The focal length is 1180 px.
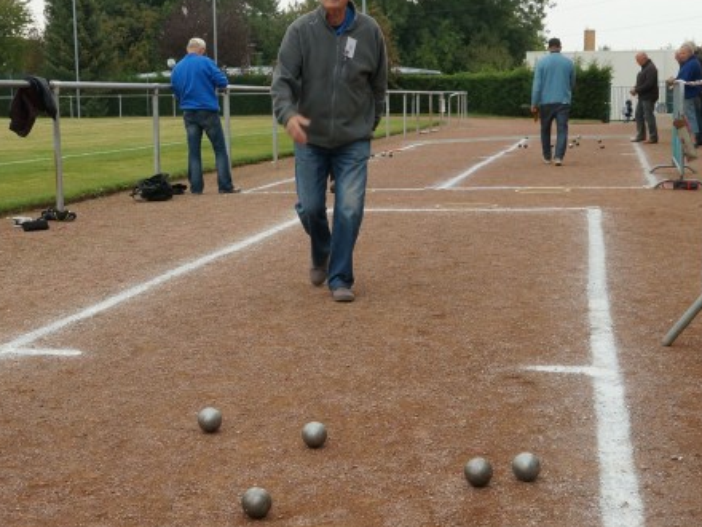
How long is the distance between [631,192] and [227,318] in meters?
8.76

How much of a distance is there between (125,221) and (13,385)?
22.7 ft

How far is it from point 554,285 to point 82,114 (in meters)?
63.3

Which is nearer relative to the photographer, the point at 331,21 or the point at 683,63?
the point at 331,21

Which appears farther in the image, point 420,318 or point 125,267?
point 125,267

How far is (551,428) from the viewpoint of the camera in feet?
16.0

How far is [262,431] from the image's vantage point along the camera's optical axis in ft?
16.0

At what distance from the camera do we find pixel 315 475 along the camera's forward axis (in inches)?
172

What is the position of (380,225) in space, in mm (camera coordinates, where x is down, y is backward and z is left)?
(-364, -11447, -285)

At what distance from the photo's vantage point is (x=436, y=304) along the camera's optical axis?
24.6 ft

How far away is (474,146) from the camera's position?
28120 mm

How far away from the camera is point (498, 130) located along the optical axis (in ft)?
134

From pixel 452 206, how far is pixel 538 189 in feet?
8.27

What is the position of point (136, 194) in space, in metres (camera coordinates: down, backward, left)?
(-0.88, -14.75, 2.71)

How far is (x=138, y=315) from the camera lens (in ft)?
23.6

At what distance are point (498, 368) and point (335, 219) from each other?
2.28m

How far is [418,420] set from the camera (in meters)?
5.00

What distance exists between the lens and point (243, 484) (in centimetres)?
427

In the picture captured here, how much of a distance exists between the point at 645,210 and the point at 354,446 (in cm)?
870

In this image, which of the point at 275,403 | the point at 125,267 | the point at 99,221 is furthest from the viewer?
the point at 99,221

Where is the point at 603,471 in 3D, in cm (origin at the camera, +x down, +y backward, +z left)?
(77, -437, -93)

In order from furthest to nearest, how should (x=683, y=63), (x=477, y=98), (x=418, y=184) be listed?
(x=477, y=98) → (x=683, y=63) → (x=418, y=184)
